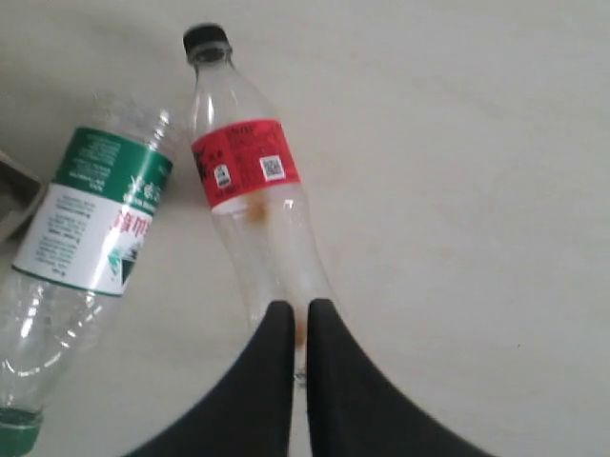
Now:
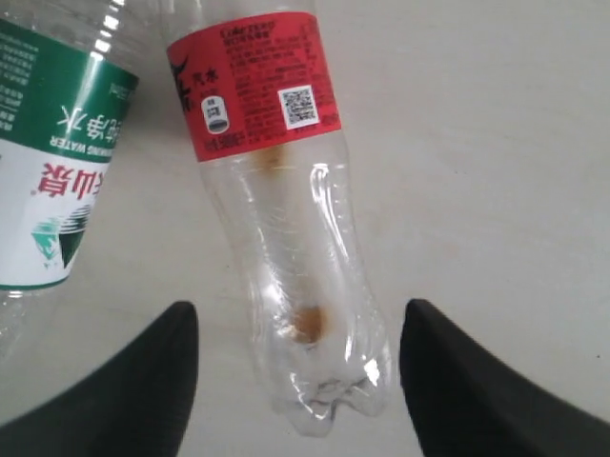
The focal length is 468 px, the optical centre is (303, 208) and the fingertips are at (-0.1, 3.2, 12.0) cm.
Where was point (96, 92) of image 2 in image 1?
[150, 169]
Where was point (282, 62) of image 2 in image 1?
[261, 144]
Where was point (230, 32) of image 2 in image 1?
[229, 131]
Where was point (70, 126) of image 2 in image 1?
[134, 188]
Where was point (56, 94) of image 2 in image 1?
[128, 169]
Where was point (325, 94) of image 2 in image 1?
[288, 161]
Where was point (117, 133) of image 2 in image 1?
[160, 198]
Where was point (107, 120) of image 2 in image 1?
[155, 187]
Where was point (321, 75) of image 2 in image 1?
[285, 151]
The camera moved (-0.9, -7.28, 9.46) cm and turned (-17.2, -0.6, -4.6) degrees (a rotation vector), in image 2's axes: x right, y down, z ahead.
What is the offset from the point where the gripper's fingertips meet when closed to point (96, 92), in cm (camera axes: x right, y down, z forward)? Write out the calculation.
In image 1: (150, 169)
Lens distortion: small
With the camera's turn undone = (150, 169) rotated by (17.2, 0.6, 4.6) degrees = (153, 6)
Shift in y = 6 - 92 = -86 px
Pixels from centre = 6 - 208 = -202 px
Depth = (focal length · move down - pixels from centre · move ahead) / shift = (468 · (-7.28) - (-202) · 9.46) / (-86) = (-3407.04 - (-1910.92)) / (-86) = -1496.12 / (-86) = 17.4 cm
Right of the camera = (x - centre x) · depth / focal length = (96 - 303) · 17.4 / 468 = -7.7 cm
Down from the camera = (y - centre y) · depth / focal length = (92 - 208) · 17.4 / 468 = -4.3 cm
From the fingertips = (right, down, depth) - fingertips = (-7.7, -4.3, 17.4) - (-0.1, 3.2, 12.0) = (-7.6, -7.5, 5.4) cm
Would the fingertips close on that exact spot? no
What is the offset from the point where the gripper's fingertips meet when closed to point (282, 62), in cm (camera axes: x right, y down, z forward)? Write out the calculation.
In image 1: (261, 144)
Lens distortion: small
With the camera's turn undone = (261, 144) rotated by (17.2, 0.6, 4.6) degrees = (274, -13)
Shift in y = -13 - 62 = -75 px
Pixels from centre = -13 - 208 = -221 px
Depth = (focal length · move down - pixels from centre · move ahead) / shift = (468 · (-7.28) - (-221) · 9.46) / (-75) = (-3407.04 - (-2090.66)) / (-75) = -1316.38 / (-75) = 17.6 cm
Right of the camera = (x - centre x) · depth / focal length = (282 - 303) · 17.6 / 468 = -0.8 cm
Down from the camera = (y - centre y) · depth / focal length = (62 - 208) · 17.6 / 468 = -5.5 cm
From the fingertips = (right, down, depth) - fingertips = (-0.8, -5.5, 17.6) - (-0.1, 3.2, 12.0) = (-0.7, -8.7, 5.6) cm
Would the fingertips close on that exact spot? no
